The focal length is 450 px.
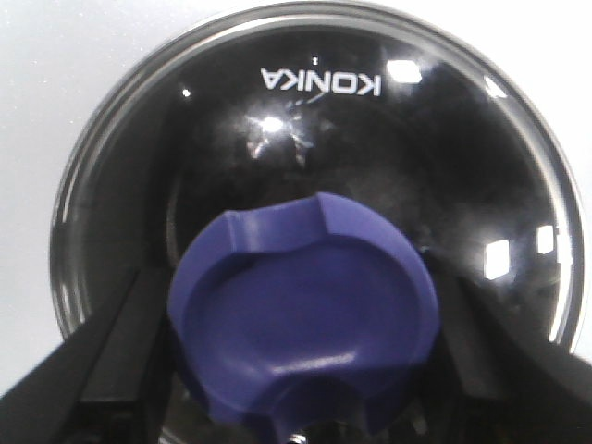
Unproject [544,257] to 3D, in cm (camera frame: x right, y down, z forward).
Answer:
(7.6, 1.7, 14.0)

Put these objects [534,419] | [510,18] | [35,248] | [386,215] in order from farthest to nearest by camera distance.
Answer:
[35,248]
[510,18]
[386,215]
[534,419]

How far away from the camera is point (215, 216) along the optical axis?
0.150 metres

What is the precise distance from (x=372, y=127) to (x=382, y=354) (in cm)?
7.7

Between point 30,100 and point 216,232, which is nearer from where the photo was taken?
point 216,232

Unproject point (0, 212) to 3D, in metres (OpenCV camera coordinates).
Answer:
(-0.159, 0.006, 0.246)

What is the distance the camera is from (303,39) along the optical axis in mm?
142

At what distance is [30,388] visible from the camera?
0.069m

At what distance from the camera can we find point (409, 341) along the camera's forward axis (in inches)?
3.34

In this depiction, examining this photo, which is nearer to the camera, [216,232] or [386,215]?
[216,232]

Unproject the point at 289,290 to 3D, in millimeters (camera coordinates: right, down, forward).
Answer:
(-1, 17, 86)

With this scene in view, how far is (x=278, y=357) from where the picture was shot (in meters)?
0.086

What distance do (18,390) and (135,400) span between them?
0.056 feet

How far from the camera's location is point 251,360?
8.7cm

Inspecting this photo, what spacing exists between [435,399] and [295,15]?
11.5cm

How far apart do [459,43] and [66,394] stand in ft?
0.449

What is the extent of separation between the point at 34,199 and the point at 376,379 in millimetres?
225

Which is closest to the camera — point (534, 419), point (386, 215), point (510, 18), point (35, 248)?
point (534, 419)

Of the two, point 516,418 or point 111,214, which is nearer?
point 516,418

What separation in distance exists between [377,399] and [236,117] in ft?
0.311

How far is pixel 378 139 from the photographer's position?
14.1cm

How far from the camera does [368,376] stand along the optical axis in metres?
0.085

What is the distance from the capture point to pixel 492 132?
13.8cm
